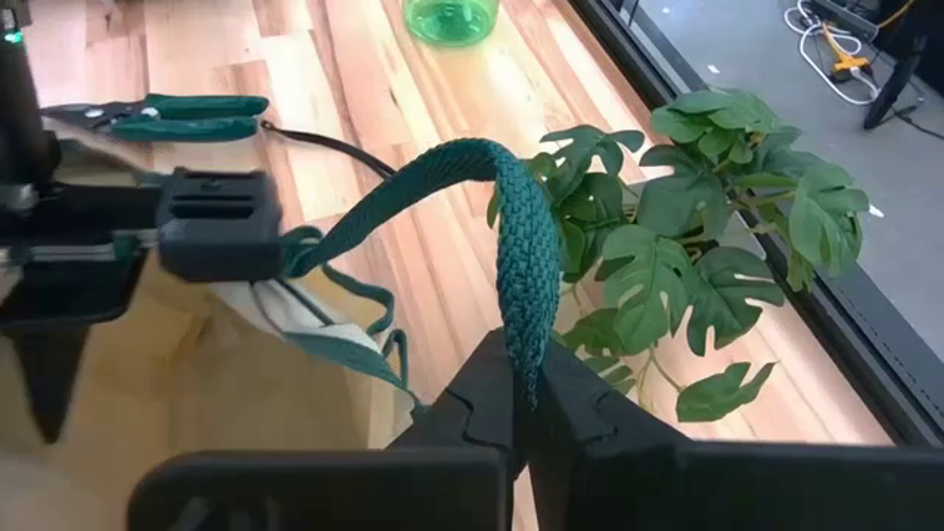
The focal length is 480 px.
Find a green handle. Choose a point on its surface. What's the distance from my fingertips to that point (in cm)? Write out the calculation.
Where the fingertips would meet: at (515, 349), depth ≈ 10.9 cm
Green handle: at (179, 108), depth ≈ 35.2 cm
Ahead = object depth − fingertip depth = 35.2 − 10.9 = 24.3 cm
Right of the fingertips ≈ -22.5 cm
Down from the fingertips ≈ -13.6 cm
Straight-line distance = √(ahead² + right² + down²) = √(24.3² + (-22.5)² + (-13.6)²) = 35.8 cm
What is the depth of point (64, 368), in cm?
15.8
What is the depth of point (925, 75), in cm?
174.3
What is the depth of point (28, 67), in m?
0.13
